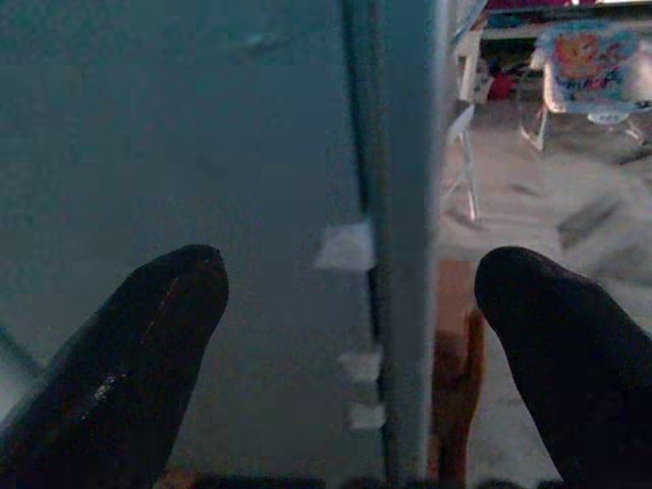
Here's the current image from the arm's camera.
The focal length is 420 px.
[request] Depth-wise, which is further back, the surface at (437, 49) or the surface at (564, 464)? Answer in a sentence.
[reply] It would be the surface at (437, 49).
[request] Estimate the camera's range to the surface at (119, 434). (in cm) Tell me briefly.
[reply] 6.0 cm or so.
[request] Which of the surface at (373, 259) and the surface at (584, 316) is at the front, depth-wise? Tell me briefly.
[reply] The surface at (584, 316), I think.
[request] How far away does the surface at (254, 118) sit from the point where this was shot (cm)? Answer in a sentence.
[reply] Its depth is about 20.8 cm.
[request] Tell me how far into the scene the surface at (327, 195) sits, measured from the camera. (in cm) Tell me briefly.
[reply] Close to 23.6 cm.
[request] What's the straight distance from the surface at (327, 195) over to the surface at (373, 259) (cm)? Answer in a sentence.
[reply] I'd say 5.6 cm.
